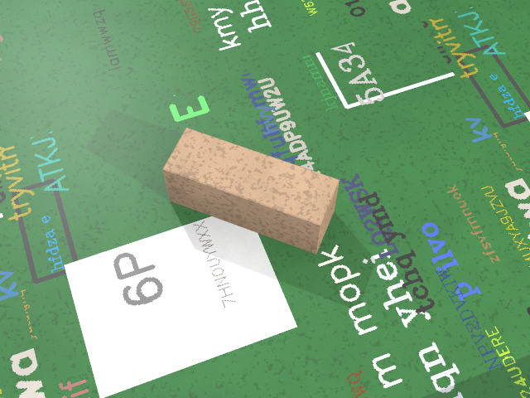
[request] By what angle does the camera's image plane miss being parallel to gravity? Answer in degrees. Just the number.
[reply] 60
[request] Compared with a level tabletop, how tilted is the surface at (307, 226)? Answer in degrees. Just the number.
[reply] 90
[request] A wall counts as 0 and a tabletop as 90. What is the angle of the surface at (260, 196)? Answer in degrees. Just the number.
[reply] 90
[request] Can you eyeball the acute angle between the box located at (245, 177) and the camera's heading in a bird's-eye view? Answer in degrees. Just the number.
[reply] 68
